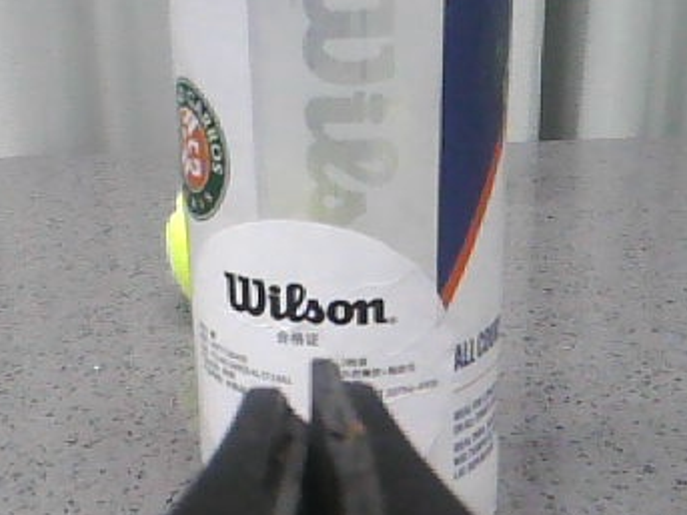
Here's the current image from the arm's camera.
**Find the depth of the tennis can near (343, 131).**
Approximately 18.9 cm.

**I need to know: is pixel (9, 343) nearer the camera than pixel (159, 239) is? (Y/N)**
Y.

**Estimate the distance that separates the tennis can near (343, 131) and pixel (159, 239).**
Approximately 32.5 cm.

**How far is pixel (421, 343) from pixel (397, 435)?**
Approximately 10.7 cm.

